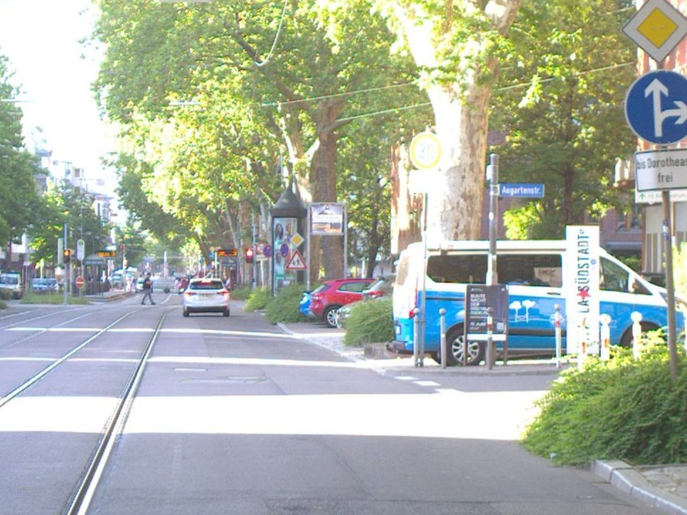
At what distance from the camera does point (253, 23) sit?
261 ft

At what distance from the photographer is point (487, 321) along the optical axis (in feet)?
128

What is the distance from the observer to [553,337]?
4034 centimetres

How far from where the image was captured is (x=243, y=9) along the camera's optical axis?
8000cm

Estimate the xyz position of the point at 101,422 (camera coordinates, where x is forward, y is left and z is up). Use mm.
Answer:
(24610, 2422, -1645)

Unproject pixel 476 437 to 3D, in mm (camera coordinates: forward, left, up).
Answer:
(22473, -1206, -1626)

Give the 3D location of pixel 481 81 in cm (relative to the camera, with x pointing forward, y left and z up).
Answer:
(5175, -288, 364)

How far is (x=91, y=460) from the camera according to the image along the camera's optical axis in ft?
64.6

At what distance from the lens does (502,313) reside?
1533 inches

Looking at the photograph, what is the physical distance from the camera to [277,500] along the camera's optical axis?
54.0ft

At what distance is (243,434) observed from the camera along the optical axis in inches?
901

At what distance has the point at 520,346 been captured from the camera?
1588 inches

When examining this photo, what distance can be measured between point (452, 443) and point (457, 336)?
18440mm
